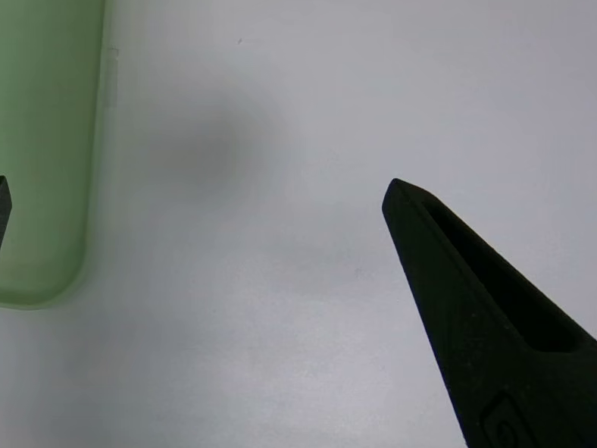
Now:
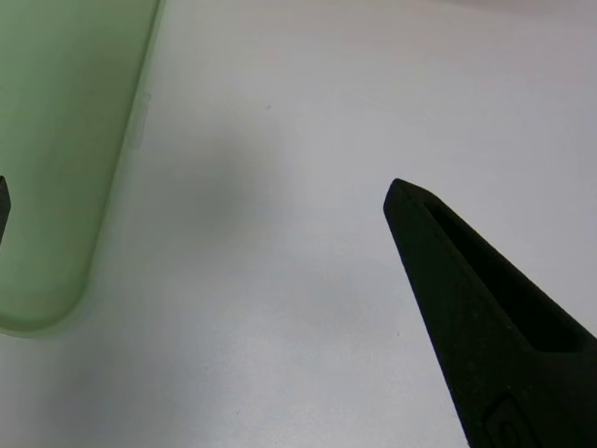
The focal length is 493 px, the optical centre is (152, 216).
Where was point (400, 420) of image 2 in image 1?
[410, 333]
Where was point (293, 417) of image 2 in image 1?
[305, 345]
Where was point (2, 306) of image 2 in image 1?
[7, 282]
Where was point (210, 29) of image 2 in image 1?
out of view
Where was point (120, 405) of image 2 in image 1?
[138, 357]
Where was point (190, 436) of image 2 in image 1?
[208, 376]
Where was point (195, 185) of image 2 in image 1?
[177, 134]
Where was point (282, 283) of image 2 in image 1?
[278, 219]
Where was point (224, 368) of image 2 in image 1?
[232, 308]
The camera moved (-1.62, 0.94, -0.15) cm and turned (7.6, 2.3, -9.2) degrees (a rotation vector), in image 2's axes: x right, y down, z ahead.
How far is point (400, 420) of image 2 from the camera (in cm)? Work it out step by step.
Same point in image 1: (410, 333)
Lens distortion: small
With the camera's turn undone = (410, 333) rotated by (-7.6, -2.3, 9.2) degrees = (369, 442)
Parallax in x = 369 - 400 = -31 px
Pixels from centre = 369 - 152 = 217 px
Depth = (focal length × move right - pixels from centre × move ahead) / parallax = (493 × (-1.62) - 217 × (-0.15)) / (-31) = (-798.66 - (-32.55)) / (-31) = -766.11 / (-31) = 24.7 cm
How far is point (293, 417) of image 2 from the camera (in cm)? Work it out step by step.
Same point in image 1: (305, 345)
Lens distortion: small
With the camera's turn undone = (305, 345) rotated by (-7.6, -2.3, 9.2) degrees = (262, 438)
Parallax in x = 262 - 293 = -31 px
Pixels from centre = 262 - 152 = 110 px
Depth = (focal length × move right - pixels from centre × move ahead) / parallax = (493 × (-1.62) - 110 × (-0.15)) / (-31) = (-798.66 - (-16.5)) / (-31) = -782.16 / (-31) = 25.2 cm
